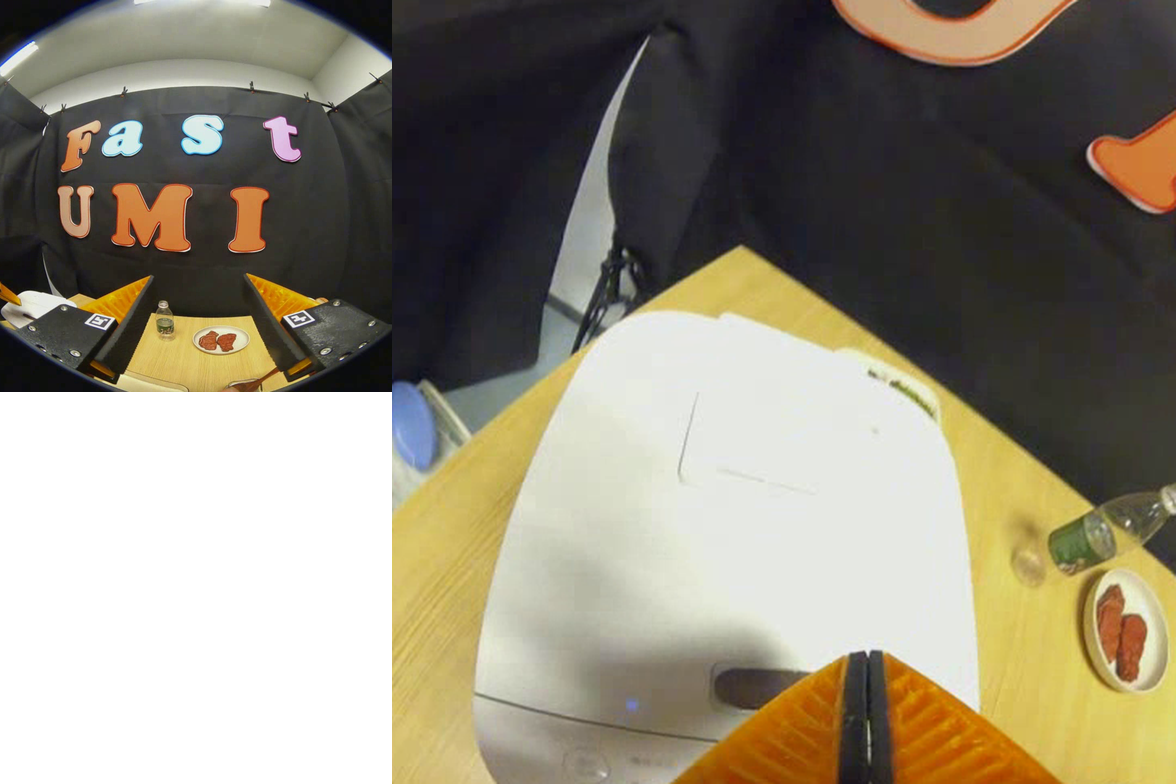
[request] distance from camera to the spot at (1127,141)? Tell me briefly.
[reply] About 41.4 centimetres from the camera.
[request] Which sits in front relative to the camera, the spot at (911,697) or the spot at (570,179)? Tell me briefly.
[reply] The spot at (911,697), by the look of it.
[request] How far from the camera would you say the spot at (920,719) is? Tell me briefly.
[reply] Close to 9.4 centimetres.
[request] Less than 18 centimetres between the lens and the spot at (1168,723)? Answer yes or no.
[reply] no
